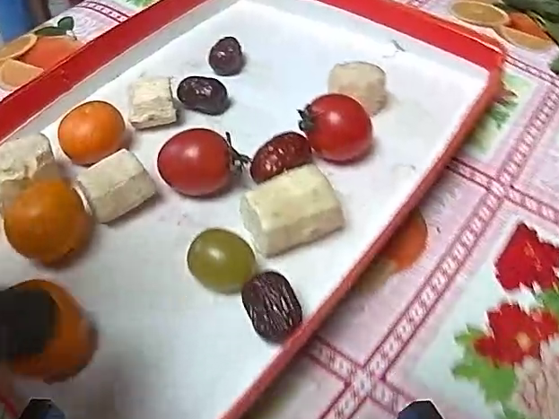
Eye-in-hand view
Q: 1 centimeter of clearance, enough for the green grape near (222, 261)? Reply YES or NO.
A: NO
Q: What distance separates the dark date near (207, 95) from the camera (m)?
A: About 0.275 meters.
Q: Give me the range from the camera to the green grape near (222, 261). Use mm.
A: Maybe 205 millimeters.
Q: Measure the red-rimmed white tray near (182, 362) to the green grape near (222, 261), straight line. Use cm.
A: They're about 4.0 centimeters apart.
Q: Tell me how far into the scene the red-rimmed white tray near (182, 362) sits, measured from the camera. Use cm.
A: It's roughly 19.9 centimeters from the lens.
